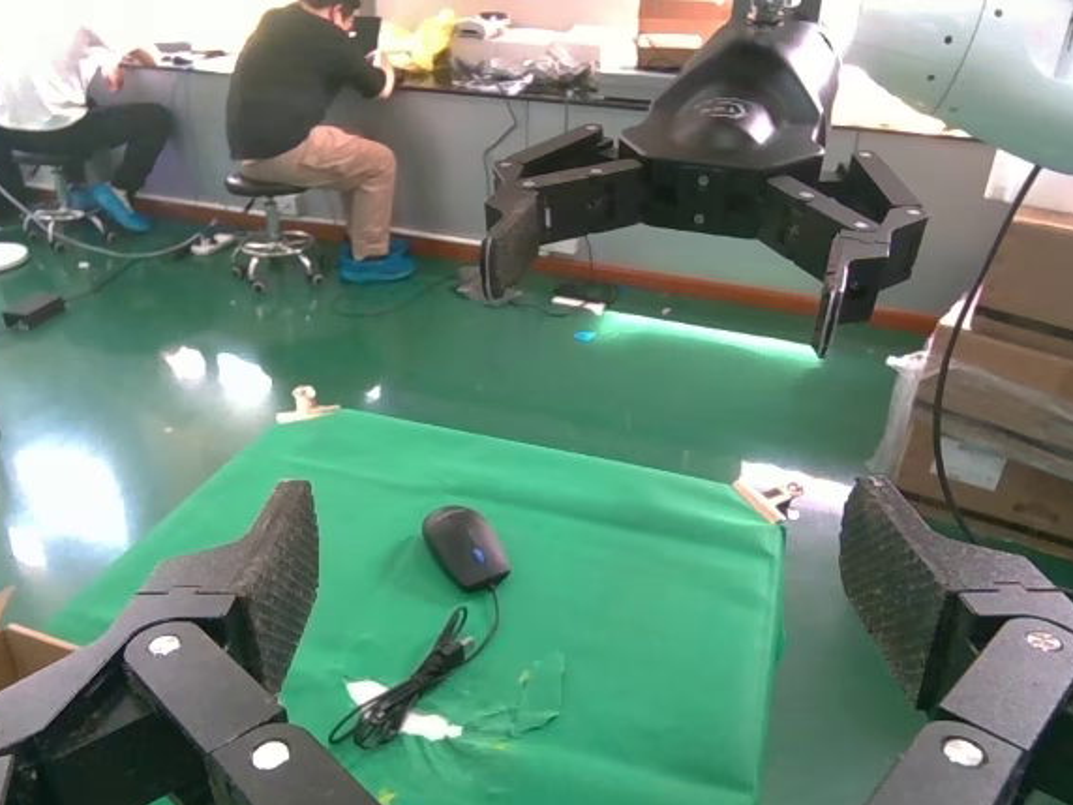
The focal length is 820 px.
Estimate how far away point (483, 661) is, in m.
0.66
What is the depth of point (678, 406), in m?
2.59
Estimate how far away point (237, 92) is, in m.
3.04
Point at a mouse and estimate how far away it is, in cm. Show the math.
Position in the image: (466, 545)
Opposite edges: (441, 565), (492, 527)
Span in pixels = √((492 − 441)² + (565 − 527)²) = 64 px
True span ≈ 6.0 cm
Distance from the camera = focal length × true span / span in pixels = 820 × 6.0 / 64 = 76.9 cm
